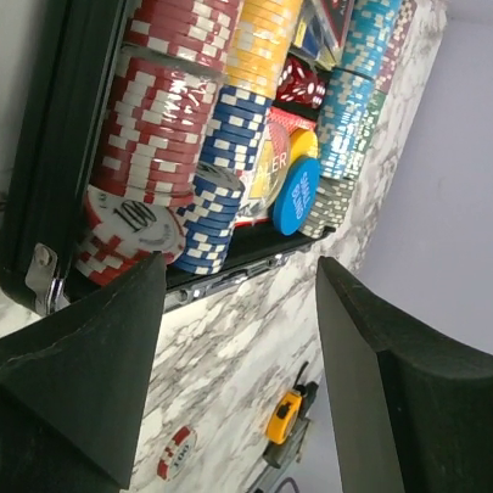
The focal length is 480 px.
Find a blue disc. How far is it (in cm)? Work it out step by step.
Location: (296, 199)
Opposite edges: (281, 232), (313, 158)
Size in pixels = √((313 - 281)² + (232 - 158)²) = 81 px
Real size ≈ 4.8 cm
Distance from the camera = focal length · real size / size in pixels = 480 · 4.8 / 81 = 28.4 cm
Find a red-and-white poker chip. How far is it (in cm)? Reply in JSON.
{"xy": [174, 458], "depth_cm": 35.3}
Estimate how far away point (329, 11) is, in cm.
23.8
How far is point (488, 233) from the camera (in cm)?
74.9
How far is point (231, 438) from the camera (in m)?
0.49
